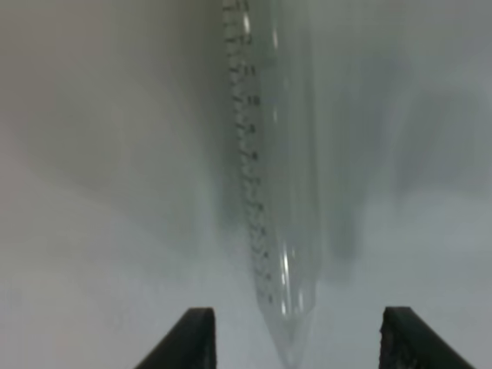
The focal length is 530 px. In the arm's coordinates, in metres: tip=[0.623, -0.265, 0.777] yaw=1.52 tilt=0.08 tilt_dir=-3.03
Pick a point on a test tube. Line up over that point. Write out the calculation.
Test tube: pixel (278, 192)
Where the gripper would land: (286, 275)
Error right in the picture: about -0.002 m
Error up in the picture: about 0.026 m
Picture right, in the arm's axes = (cos(yaw), sin(yaw)) = (cos(1.52), sin(1.52)) = (0.051, 0.999)
Picture up, in the arm's axes = (-sin(yaw), cos(yaw)) = (-0.999, 0.051)
Move = error right * picture right + error up * picture up = -0.002 * (0.051, 0.999) + 0.026 * (-0.999, 0.051) = (-0.026, -0.001) m
Target = tip + move = (0.623, -0.265) + (-0.026, -0.001) = (0.597, -0.266) m
Length of the move = sqrt((-0.026)^2 + (-0.001)^2) = 0.026 m
Already lined up (within 0.02 m)? 0.026 >= 0.02, so no
